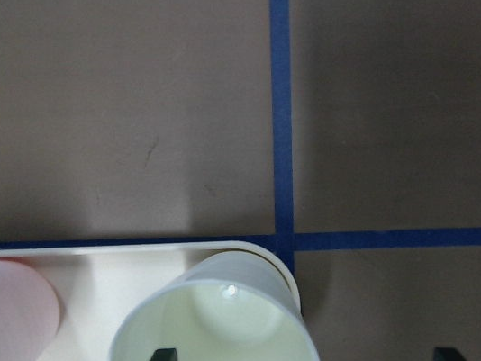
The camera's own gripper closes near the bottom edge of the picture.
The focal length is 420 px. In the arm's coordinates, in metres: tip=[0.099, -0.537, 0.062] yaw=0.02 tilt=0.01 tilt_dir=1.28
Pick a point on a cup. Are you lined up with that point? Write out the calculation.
Cup: pixel (230, 315)
Where the gripper would land: (300, 299)
Gap right in the picture ~ -0.039 m
Gap up in the picture ~ -0.009 m
Picture right, in the arm's axes = (cos(yaw), sin(yaw)) = (cos(0.02), sin(0.02)) = (1.000, 0.020)
Picture up, in the arm's axes = (-sin(yaw), cos(yaw)) = (-0.020, 1.000)
Move = gap right * picture right + gap up * picture up = -0.039 * (1.000, 0.020) + (-0.009) * (-0.020, 1.000) = (-0.039, -0.010) m
New position = tip + move = (0.099, -0.537) + (-0.039, -0.010) = (0.060, -0.547) m
Distance to move = sqrt((-0.039)**2 + (-0.010)**2) = 0.040 m
Lined up (within 0.02 m)? 0.040 >= 0.02, so no
